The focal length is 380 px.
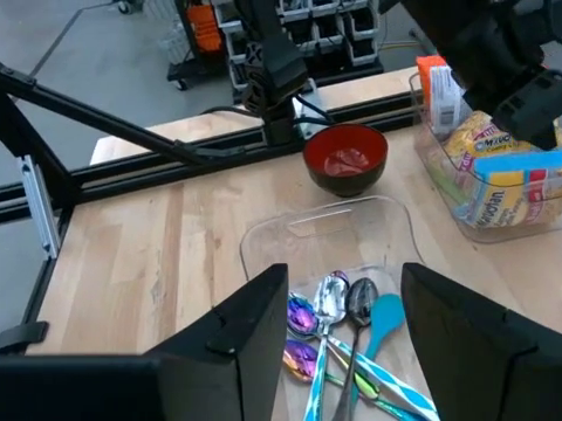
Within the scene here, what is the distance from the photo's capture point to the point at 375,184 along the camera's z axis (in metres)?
0.544

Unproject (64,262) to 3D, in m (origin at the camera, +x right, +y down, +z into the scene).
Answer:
(-0.306, 0.074, 0.556)

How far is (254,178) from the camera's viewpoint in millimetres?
602

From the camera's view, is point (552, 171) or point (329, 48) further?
point (329, 48)

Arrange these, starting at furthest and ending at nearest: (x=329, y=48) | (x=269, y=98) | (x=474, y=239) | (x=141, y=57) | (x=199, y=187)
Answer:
1. (x=141, y=57)
2. (x=329, y=48)
3. (x=199, y=187)
4. (x=269, y=98)
5. (x=474, y=239)

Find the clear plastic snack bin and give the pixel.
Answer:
[540,205]

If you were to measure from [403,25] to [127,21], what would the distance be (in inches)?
102.07

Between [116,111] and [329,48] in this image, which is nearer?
[329,48]

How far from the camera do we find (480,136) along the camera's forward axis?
46.2cm

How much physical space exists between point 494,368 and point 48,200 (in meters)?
0.648

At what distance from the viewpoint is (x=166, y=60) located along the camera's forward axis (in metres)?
2.921

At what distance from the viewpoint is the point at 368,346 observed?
15.07 inches

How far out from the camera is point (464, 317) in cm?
6.9

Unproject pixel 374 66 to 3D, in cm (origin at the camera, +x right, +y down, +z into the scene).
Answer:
(54.0, -83.6, 215.9)

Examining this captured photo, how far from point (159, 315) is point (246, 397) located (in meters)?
0.434

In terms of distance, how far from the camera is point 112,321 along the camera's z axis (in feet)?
1.549

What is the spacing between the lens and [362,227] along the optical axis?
0.494 meters

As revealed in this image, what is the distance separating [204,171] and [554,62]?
2.402m
